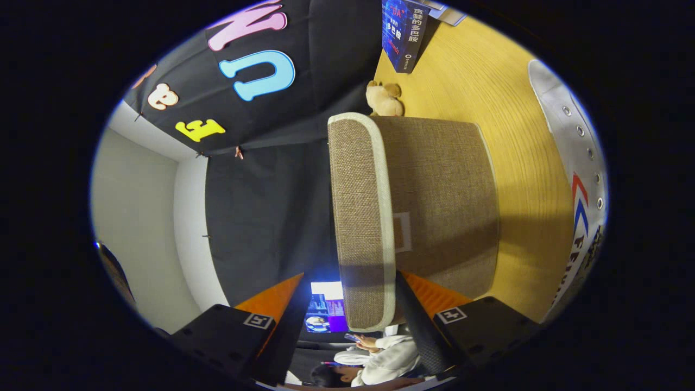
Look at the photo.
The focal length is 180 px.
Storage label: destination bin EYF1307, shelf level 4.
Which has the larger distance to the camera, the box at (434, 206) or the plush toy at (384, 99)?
The plush toy
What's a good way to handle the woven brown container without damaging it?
Grip it gently by its sturdy edge so the fabric sides don't get crushed.
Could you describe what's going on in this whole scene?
A gripper with orange and black fingers is at a woven brown fabric box or basket on a wooden table, with a small tan fuzzy object and a dark blue printed box beyond it. Black cloth decorated with colourful letters hangs beside the table, next to a pale wall. A person in a light top and a lit screen are visible in the background.
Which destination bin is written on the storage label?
The destination bin is EYF1307.
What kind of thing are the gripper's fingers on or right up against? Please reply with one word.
Box
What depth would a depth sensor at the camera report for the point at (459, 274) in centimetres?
Approx. 16.3 cm
